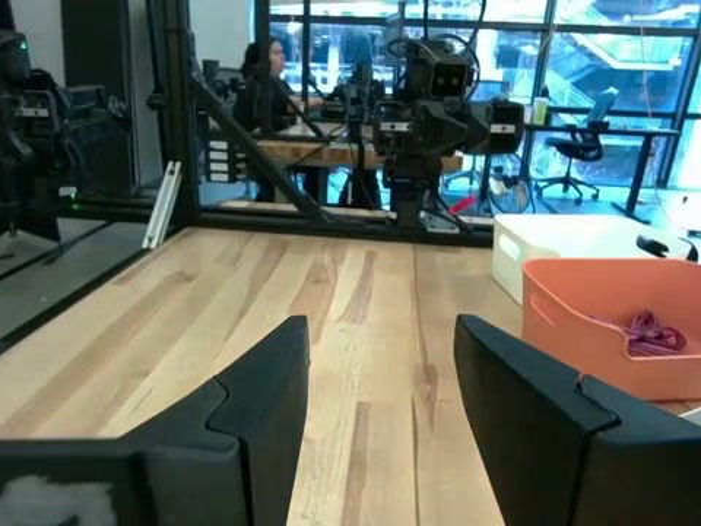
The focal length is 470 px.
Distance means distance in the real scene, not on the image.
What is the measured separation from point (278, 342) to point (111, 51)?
4031 mm

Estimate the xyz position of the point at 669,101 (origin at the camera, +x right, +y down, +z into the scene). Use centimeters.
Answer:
(299.4, -151.4, 441.2)

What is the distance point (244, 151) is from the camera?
0.73 metres

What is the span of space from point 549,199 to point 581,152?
545mm

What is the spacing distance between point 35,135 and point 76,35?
3.38m

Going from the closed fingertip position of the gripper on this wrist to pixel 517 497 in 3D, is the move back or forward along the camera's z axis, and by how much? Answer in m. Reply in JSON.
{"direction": "back", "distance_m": 0.031}

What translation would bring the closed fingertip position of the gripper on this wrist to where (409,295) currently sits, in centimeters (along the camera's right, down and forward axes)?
(6.1, 2.1, 46.2)

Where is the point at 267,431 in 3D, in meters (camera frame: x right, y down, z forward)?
(-0.012, 0.024, 0.068)

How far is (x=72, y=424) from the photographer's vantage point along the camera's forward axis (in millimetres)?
334

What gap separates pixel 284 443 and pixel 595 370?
36.0cm

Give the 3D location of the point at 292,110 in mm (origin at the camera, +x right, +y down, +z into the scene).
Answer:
(-244, -644, 2000)

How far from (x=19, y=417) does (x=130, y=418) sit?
0.256ft

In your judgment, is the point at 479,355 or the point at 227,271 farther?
the point at 227,271

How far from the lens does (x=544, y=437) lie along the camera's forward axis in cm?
6.9

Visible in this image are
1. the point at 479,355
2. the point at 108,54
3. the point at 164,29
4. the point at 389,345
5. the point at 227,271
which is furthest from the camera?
the point at 108,54

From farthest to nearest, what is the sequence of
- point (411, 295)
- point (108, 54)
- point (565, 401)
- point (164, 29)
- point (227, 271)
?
point (108, 54)
point (164, 29)
point (227, 271)
point (411, 295)
point (565, 401)

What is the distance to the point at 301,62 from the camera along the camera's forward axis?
4.01m

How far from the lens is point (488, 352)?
0.09m

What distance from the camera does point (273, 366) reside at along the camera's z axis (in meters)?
0.08

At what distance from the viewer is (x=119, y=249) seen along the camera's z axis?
680 millimetres

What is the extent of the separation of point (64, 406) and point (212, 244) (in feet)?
1.26

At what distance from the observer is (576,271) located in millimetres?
481

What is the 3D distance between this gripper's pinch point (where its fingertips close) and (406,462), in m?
0.24

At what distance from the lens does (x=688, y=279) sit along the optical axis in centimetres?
48.2

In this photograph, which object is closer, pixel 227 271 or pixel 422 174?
pixel 227 271

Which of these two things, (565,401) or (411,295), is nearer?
(565,401)

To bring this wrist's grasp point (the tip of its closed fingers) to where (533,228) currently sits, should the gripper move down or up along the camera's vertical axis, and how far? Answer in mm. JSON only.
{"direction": "up", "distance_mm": 64}
